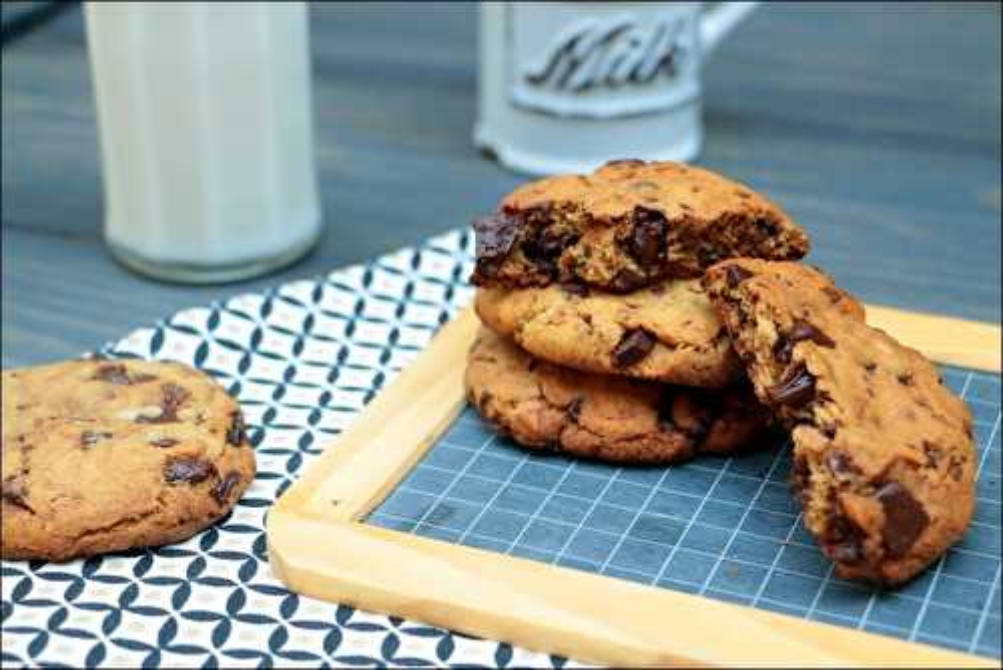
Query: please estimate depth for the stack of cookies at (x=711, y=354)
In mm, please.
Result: 675
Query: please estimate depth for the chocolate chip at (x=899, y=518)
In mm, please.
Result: 629
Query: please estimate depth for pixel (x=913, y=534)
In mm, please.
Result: 632
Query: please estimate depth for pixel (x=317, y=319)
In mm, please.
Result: 785
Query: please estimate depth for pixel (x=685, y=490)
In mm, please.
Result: 686
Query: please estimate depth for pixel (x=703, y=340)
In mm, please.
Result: 675
